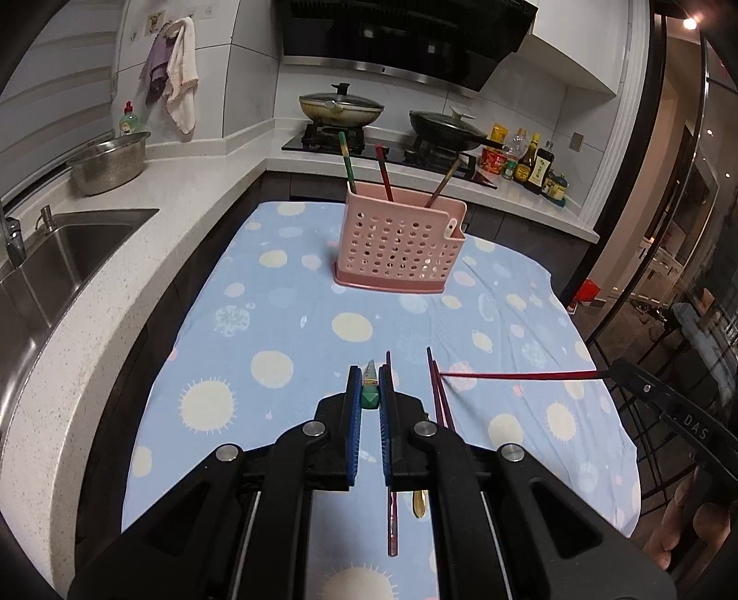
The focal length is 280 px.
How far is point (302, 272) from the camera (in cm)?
43.0
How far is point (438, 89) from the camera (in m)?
1.033
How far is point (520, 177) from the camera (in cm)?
112.6
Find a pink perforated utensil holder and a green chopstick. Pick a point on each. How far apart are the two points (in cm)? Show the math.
Pink perforated utensil holder: at (401, 244), depth: about 39.0 cm
Green chopstick: at (342, 136), depth: about 34.8 cm
Gap in the image plane: about 17.1 cm
Depth gap = 39.0 - 34.8 = 4.2 cm
Straight-line distance = sqrt(gap in the image plane^2 + depth gap^2) = sqrt(17.1^2 + 4.2^2) = 17.6 cm
